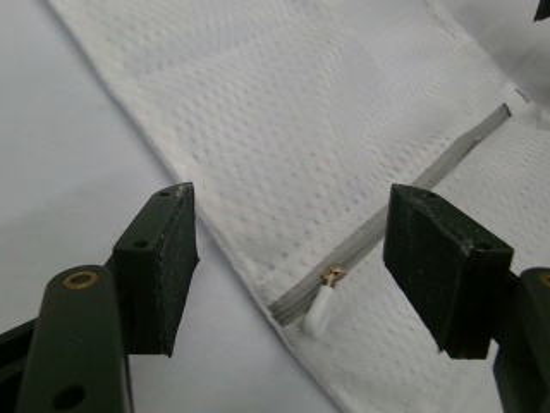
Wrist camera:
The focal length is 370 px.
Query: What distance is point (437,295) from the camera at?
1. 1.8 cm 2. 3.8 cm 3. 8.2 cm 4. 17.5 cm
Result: 3. 8.2 cm
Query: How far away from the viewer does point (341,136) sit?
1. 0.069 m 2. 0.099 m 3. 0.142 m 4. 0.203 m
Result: 4. 0.203 m
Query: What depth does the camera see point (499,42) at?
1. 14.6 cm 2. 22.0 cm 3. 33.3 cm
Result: 3. 33.3 cm
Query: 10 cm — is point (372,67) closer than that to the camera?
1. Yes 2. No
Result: 2. No
